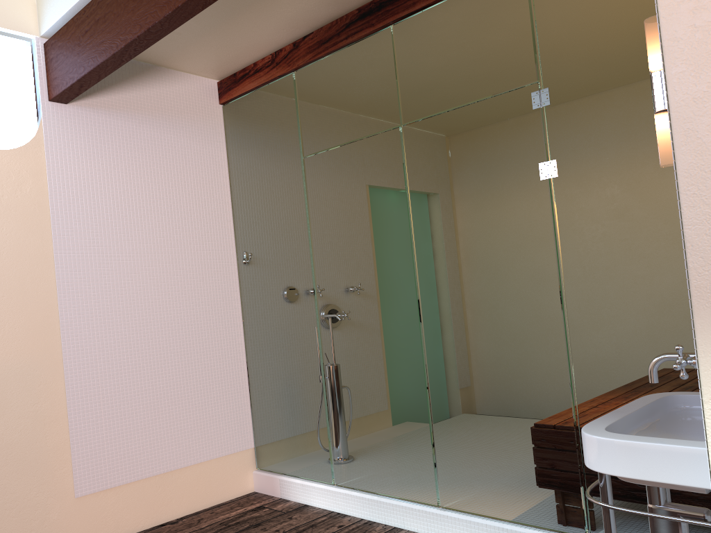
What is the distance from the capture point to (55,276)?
297 centimetres

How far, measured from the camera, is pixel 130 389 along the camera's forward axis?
10.5 feet

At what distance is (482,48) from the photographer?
2.56 meters

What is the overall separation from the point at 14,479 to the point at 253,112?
2.27 m

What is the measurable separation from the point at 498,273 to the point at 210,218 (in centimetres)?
186

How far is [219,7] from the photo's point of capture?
2924 mm

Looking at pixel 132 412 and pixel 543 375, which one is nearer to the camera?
pixel 543 375

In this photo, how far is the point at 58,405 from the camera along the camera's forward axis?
294cm

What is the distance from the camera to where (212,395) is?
3559mm

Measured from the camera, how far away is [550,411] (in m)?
2.41

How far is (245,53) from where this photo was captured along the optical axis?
3.45m

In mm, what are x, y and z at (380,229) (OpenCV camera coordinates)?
(118, -297, 2956)

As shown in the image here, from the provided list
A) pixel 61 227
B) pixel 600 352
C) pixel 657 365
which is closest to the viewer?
pixel 657 365

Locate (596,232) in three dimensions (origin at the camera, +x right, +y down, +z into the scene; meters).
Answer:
(0.88, -0.21, 2.25)

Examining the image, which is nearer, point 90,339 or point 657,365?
point 657,365

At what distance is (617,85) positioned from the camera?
2.19 meters

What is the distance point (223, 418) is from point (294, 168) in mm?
1498

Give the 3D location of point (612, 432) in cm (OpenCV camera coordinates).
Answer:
(60, 33, 143)

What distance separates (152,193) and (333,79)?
1171 millimetres

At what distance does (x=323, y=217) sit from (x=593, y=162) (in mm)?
1424

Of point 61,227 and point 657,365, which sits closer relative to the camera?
point 657,365

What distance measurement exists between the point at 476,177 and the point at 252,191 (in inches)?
60.1

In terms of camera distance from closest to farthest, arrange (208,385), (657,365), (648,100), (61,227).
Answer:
1. (657,365)
2. (648,100)
3. (61,227)
4. (208,385)
